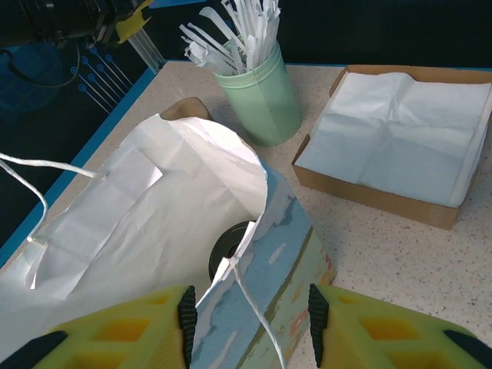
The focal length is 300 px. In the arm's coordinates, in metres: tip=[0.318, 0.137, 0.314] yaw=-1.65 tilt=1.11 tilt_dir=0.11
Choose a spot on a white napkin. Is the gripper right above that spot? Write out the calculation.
White napkin: pixel (393, 134)
Spot straight below the gripper: (350, 368)
Offset right in the picture ≈ 0.112 m
Offset up in the picture ≈ 0.266 m
Picture right, in the arm's axes = (cos(yaw), sin(yaw)) = (cos(-1.65), sin(-1.65)) = (-0.079, -0.997)
Picture up, in the arm's axes = (-sin(yaw), cos(yaw)) = (0.997, -0.079)
Move = offset right × picture right + offset up × picture up = 0.112 × (-0.079, -0.997) + 0.266 × (0.997, -0.079) = (0.256, -0.133) m
Goal = tip + move = (0.318, 0.137) + (0.256, -0.133) = (0.574, 0.004) m
Length of the move = √(0.256² + (-0.133)²) = 0.288 m
Lined up (within 0.02 m)? 0.288 ≥ 0.02, so no
